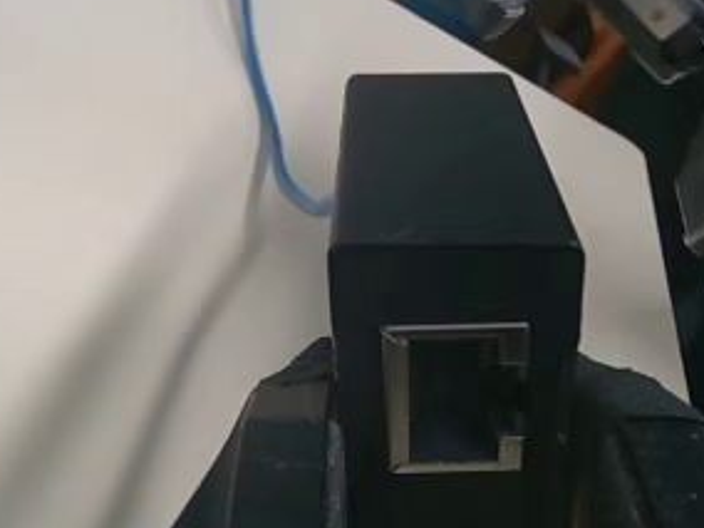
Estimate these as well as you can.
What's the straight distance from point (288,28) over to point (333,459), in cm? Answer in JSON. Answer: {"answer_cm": 43.1}
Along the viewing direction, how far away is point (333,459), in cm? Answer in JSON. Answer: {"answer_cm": 7.4}
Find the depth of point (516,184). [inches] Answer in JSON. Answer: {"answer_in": 3.4}
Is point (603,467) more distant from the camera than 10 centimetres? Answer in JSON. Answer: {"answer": false}
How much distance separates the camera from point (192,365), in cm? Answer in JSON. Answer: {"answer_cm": 26.5}
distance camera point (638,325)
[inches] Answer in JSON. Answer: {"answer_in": 17.1}
